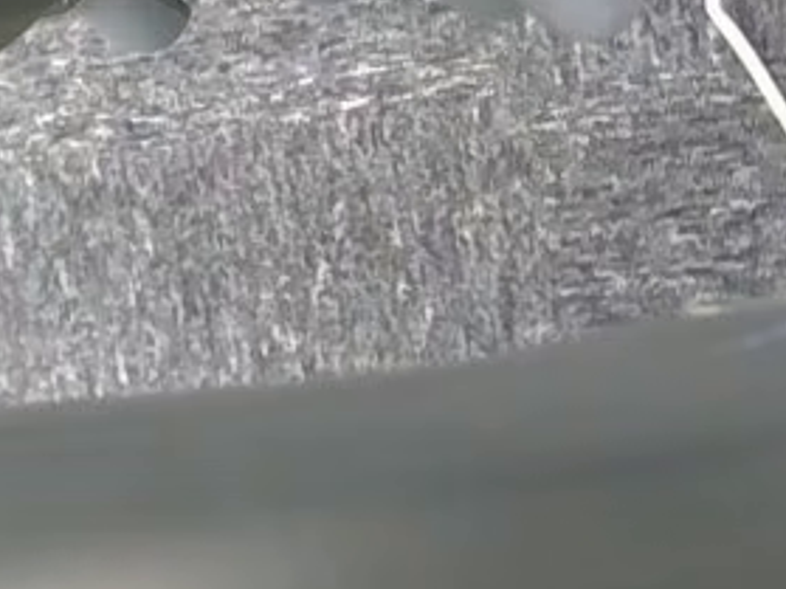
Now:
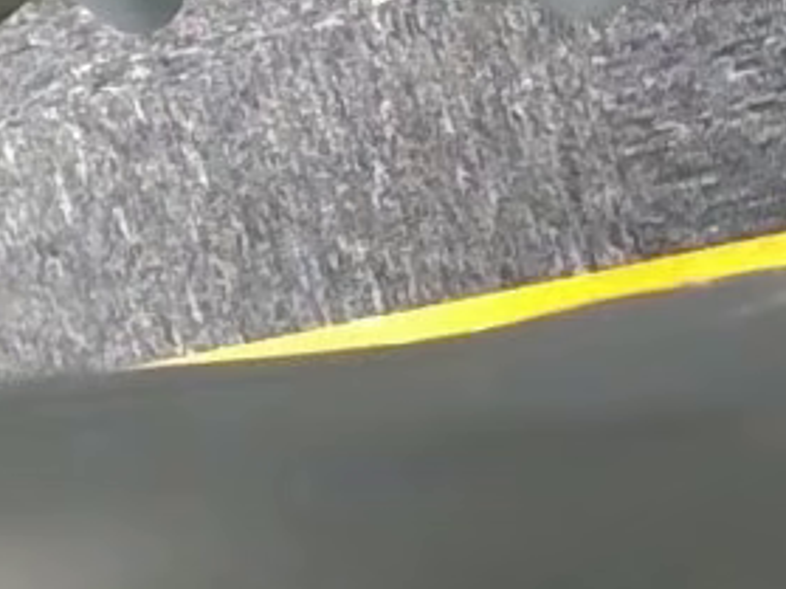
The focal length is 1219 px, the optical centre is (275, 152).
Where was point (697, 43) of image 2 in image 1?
[646, 201]
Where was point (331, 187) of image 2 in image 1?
[273, 276]
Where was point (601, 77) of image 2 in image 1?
[550, 217]
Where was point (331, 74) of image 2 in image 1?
[290, 167]
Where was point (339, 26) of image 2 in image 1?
[305, 123]
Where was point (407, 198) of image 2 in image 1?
[345, 300]
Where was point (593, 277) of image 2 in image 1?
hidden
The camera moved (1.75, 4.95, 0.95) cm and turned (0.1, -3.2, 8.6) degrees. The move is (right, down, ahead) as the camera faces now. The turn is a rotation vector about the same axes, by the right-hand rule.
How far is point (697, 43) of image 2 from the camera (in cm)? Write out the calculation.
In image 1: (646, 201)
Lens distortion: small
Corrected for the turn = (646, 201) rotated by (-0.1, 3.2, -8.6) degrees = (725, 142)
Parallax in y = 142 - 43 = 99 px
Pixels from centre = 142 - 152 = -10 px
Depth = (focal length * move down - pixels from centre * move ahead) / parallax = (1219 * 4.95 - (-10) * 0.95) / 99 = (6034.05 - (-9.5)) / 99 = 6043.55 / 99 = 61.0 cm
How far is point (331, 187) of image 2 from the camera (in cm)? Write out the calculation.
In image 1: (273, 276)
Lens distortion: small
Corrected for the turn = (273, 276) rotated by (-0.1, 3.2, -8.6) degrees = (360, 272)
Parallax in y = 272 - 187 = 85 px
Pixels from centre = 272 - 152 = 120 px
Depth = (focal length * move down - pixels from centre * move ahead) / parallax = (1219 * 4.95 - 120 * 0.95) / 85 = (6034.05 - 114) / 85 = 5920.05 / 85 = 69.6 cm
